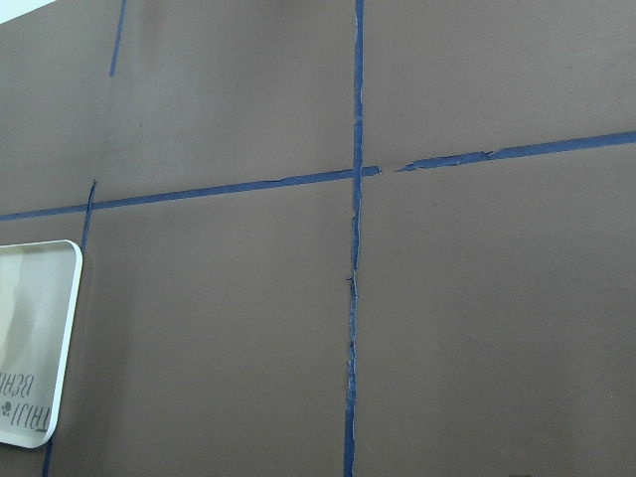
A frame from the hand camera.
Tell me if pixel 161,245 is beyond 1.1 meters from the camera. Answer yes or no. no
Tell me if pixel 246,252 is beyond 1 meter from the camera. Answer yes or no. no
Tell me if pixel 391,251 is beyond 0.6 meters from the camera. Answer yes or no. no
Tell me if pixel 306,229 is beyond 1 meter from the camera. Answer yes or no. no
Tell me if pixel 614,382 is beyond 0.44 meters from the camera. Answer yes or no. no
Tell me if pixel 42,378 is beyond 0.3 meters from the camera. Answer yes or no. yes
